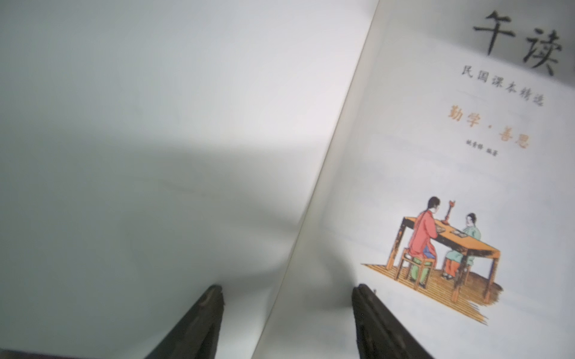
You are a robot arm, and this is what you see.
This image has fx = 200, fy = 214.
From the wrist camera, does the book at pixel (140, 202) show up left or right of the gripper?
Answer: Left
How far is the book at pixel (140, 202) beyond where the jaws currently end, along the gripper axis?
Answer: About 0.015 meters
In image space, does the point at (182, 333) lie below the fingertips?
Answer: Yes
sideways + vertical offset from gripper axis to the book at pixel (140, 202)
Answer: Left 0.067 meters, then up 0.038 meters
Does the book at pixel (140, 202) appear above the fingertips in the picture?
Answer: Yes
